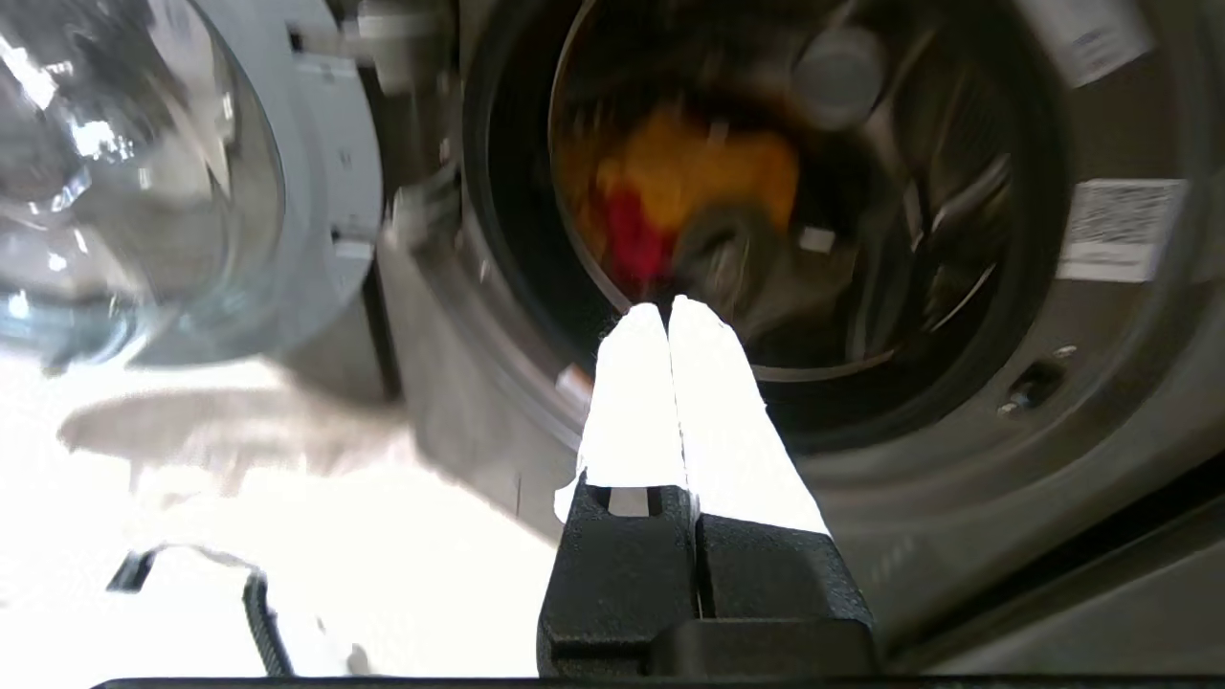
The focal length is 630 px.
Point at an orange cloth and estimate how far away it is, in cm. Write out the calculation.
Pixel: (691, 170)
Edge pixels: (610, 157), (793, 201)
Span in the image = √((793 - 610)² + (201 - 157)²) = 188 px
True span ≈ 25.9 cm
Depth = focal length · true span / span in the image = 630 · 25.9 / 188 = 86.8 cm
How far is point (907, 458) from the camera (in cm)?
50.9
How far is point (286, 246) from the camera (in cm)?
50.5
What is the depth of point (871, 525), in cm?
54.5
